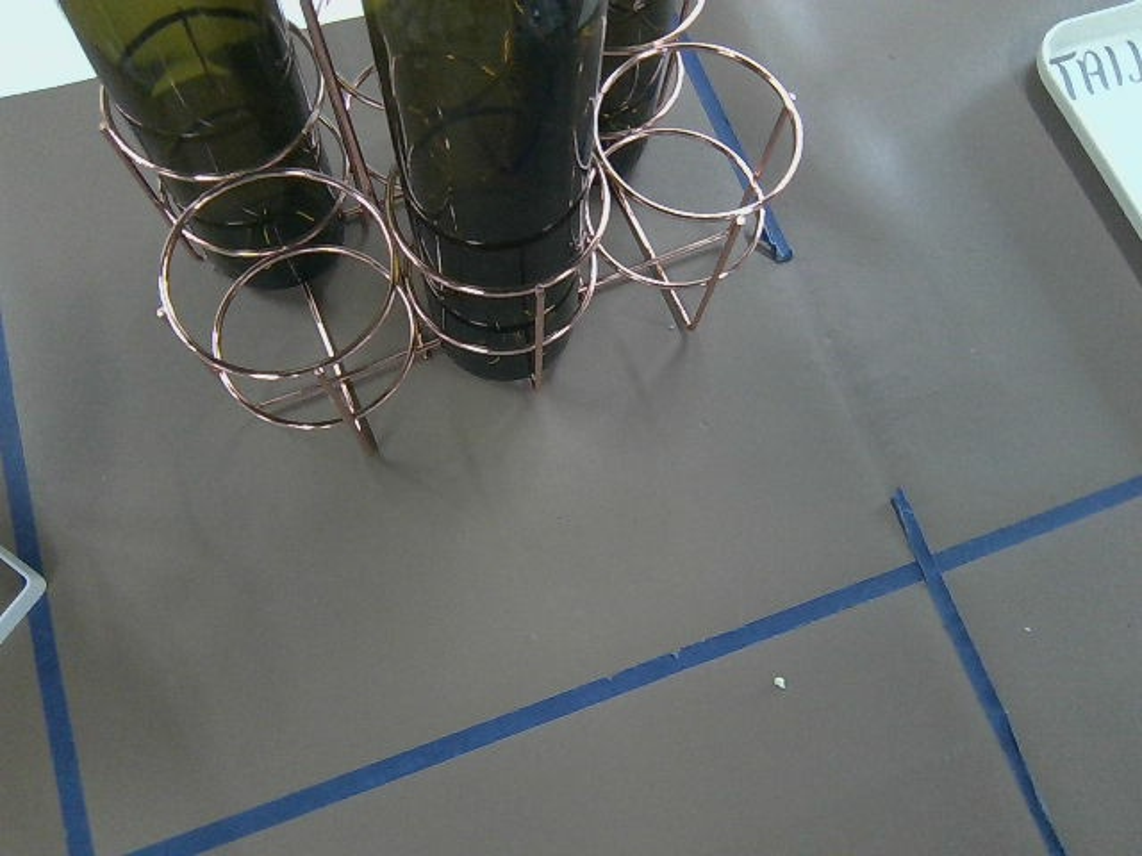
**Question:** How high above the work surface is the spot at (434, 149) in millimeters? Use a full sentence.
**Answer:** Measured up from the work surface, the spot at (434, 149) is at 161 millimetres.

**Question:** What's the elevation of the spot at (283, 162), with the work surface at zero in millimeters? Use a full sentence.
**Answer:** Relative to the work surface, the height of the spot at (283, 162) is 90 millimetres.

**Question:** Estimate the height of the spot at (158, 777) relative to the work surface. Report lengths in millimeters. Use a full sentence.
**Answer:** Measured up from the work surface, the spot at (158, 777) is at 0 millimetres.

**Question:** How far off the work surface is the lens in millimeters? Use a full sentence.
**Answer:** The camera is 397 millimetres above the work surface.

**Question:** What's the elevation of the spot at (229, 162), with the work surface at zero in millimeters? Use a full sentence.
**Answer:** Relative to the work surface, the height of the spot at (229, 162) is 99 millimetres.

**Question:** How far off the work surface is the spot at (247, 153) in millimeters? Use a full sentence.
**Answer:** Measured up from the work surface, the spot at (247, 153) is at 100 millimetres.

